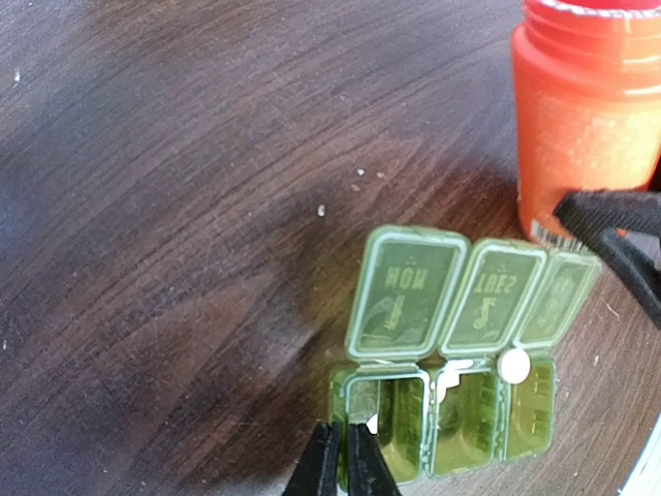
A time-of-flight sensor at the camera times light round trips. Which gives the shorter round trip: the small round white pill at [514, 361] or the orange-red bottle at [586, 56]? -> the orange-red bottle
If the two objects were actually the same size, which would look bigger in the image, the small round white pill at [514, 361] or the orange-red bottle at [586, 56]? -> the orange-red bottle
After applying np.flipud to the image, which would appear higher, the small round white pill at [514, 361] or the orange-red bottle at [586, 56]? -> the small round white pill
